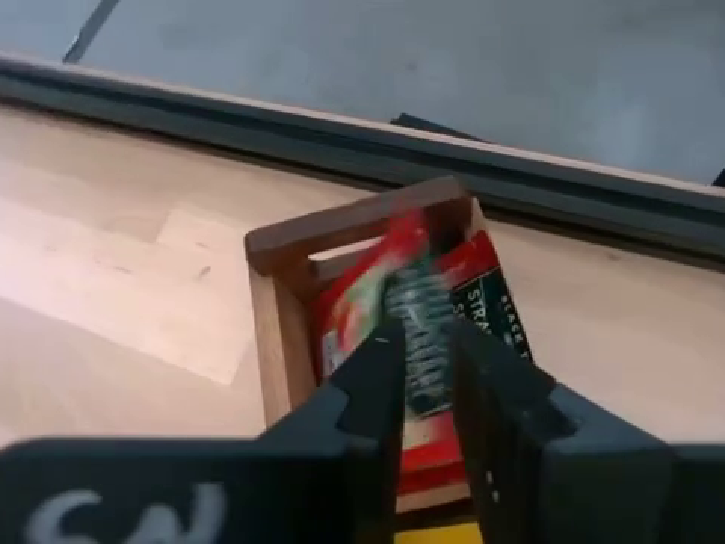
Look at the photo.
Checking: how far is point (227, 65) from my camera right now?
Options: 56.8 inches | 35.9 inches
56.8 inches
Checking: how far is the red sachet at (416, 302) from my camera right now?
Options: 5.7 inches | 3.2 inches
5.7 inches
Checking: how far is point (35, 256) from my camera right now?
Options: 17.7 inches | 9.8 inches
9.8 inches
Checking: how far is point (497, 392) from my camera right now?
Options: 2.9 inches | 6.0 inches
2.9 inches
